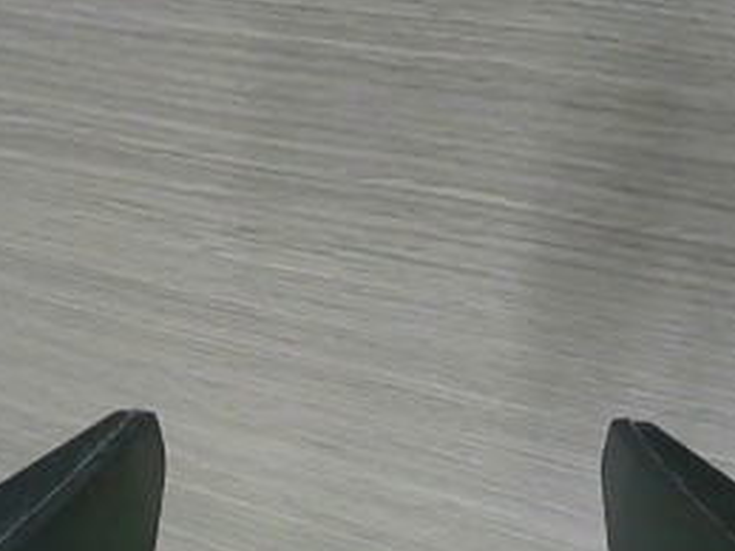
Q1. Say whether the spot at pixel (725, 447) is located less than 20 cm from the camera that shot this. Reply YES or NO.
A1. NO

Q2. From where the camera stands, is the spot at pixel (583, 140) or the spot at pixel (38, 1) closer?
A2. The spot at pixel (583, 140)

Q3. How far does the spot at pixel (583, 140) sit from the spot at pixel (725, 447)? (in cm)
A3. About 8.5 cm

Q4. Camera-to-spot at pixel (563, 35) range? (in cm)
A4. About 28.3 cm

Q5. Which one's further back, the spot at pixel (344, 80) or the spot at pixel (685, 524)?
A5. The spot at pixel (344, 80)

